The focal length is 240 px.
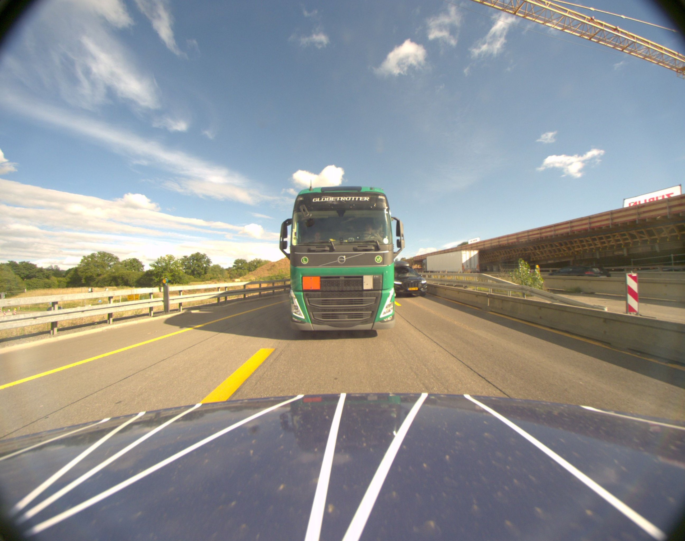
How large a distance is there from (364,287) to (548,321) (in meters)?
4.55

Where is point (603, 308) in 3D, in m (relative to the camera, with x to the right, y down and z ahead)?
(9.21, 1.27, 8.53)

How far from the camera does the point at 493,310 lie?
26.1ft

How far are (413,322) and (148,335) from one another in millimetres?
7996

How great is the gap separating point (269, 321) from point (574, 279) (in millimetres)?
15573

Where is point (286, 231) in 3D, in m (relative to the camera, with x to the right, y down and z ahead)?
(-1.40, -1.03, 5.93)

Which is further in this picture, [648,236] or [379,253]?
[648,236]

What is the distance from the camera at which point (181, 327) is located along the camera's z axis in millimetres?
8123

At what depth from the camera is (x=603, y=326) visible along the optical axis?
14.8ft

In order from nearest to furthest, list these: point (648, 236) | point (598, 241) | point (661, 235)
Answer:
point (661, 235), point (648, 236), point (598, 241)

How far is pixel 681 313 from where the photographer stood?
7.46 meters

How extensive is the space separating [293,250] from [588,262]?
34.5 meters

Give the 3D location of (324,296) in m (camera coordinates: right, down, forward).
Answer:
(-0.41, 0.50, 5.12)

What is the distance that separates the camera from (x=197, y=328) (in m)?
7.80

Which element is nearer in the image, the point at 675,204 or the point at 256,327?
the point at 256,327

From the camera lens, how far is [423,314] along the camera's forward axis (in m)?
8.89

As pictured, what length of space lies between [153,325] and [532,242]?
38.1 m

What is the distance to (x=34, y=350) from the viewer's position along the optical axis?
571 cm

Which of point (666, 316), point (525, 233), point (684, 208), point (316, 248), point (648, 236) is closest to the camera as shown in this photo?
point (316, 248)

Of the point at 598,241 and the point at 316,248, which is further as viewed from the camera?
the point at 598,241

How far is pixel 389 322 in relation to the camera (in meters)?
5.73

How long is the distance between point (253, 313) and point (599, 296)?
16.2 meters

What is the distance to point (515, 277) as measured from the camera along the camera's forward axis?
12.5 m
